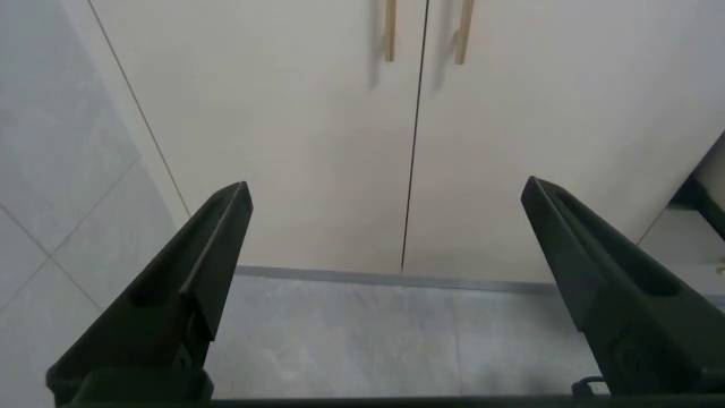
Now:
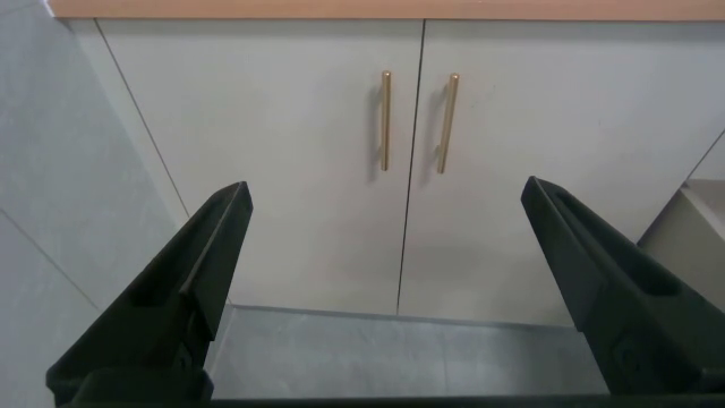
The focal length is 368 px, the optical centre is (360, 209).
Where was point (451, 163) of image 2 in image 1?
[471, 58]
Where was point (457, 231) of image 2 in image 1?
[474, 159]
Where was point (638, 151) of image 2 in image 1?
[710, 31]
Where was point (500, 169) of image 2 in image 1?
[531, 65]
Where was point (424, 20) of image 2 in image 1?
out of view
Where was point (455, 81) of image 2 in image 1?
out of view
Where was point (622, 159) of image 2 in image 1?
[687, 45]
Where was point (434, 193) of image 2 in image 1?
[449, 103]
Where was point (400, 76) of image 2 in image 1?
out of view
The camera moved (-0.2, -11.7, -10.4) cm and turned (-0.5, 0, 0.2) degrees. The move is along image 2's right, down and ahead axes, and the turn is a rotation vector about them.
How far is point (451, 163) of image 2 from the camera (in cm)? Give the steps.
Same point in image 1: (471, 58)
Lens distortion: small
Corrected for the turn = (471, 58) rotated by (0.5, 0, -0.2) degrees = (471, 54)
Shift in y = 54 − 163 = -109 px
Pixels from centre = 54 − 209 = -155 px
Depth = (focal length × move down − pixels from centre × move ahead) / shift = (368 × (-11.7) − (-155) × (-10.4)) / (-109) = (-4305.6 − 1612) / (-109) = -5917.6 / (-109) = 54.3 cm
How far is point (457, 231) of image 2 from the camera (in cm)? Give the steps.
Same point in image 1: (474, 159)
Lens distortion: small
Corrected for the turn = (474, 159) rotated by (0.5, 0, -0.2) degrees = (474, 155)
Shift in y = 155 − 231 = -76 px
Pixels from centre = 155 − 209 = -54 px
Depth = (focal length × move down − pixels from centre × move ahead) / shift = (368 × (-11.7) − (-54) × (-10.4)) / (-76) = (-4305.6 − 561.6) / (-76) = -4867.2 / (-76) = 64.0 cm
